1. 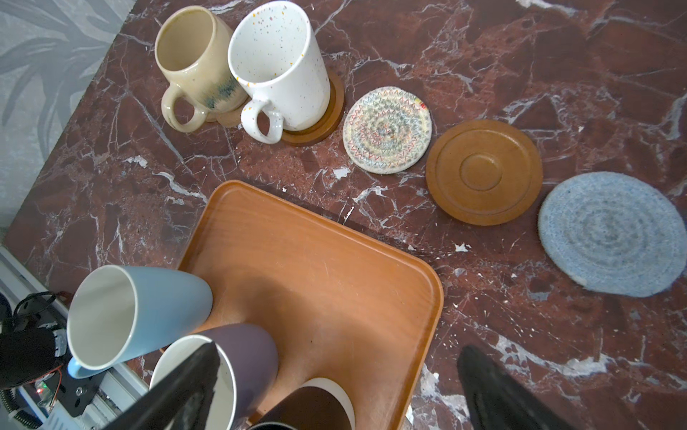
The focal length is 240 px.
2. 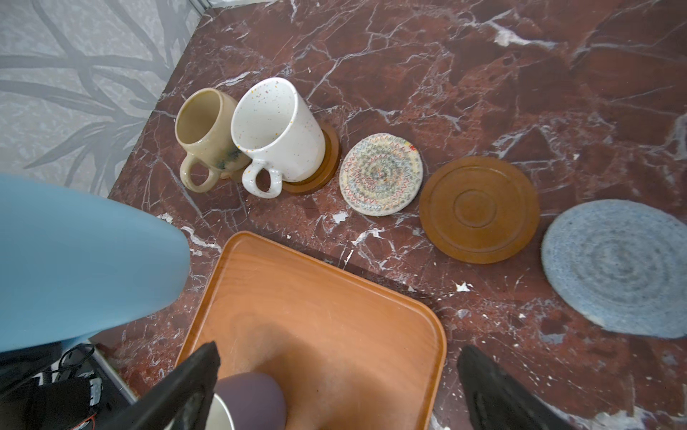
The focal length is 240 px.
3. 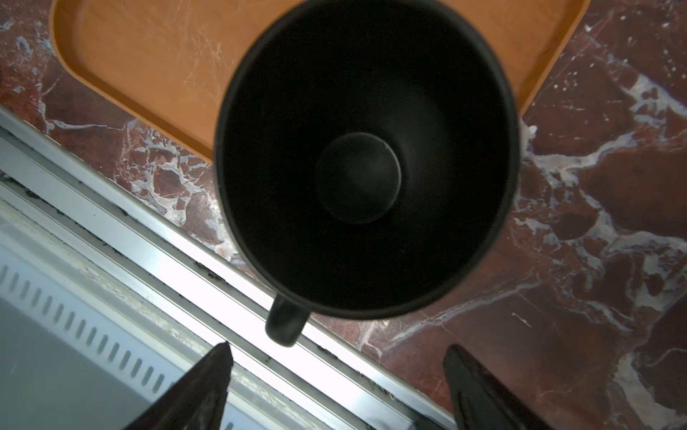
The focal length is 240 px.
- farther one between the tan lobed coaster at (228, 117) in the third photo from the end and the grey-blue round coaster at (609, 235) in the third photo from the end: The tan lobed coaster.
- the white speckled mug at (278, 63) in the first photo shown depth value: 0.305 metres.
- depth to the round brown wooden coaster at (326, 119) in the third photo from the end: 0.311 metres.
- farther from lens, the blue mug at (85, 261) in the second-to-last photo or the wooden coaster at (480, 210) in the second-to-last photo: The wooden coaster.
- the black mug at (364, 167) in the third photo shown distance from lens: 0.159 metres.
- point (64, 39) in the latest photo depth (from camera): 0.174 metres.
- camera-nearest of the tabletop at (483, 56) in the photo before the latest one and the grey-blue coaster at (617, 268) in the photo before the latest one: The grey-blue coaster.
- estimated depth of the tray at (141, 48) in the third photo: 0.176 metres.
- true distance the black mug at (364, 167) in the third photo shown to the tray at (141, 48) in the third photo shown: 0.181 metres.
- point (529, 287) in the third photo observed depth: 0.171 metres.
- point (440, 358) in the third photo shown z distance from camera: 0.180 metres.
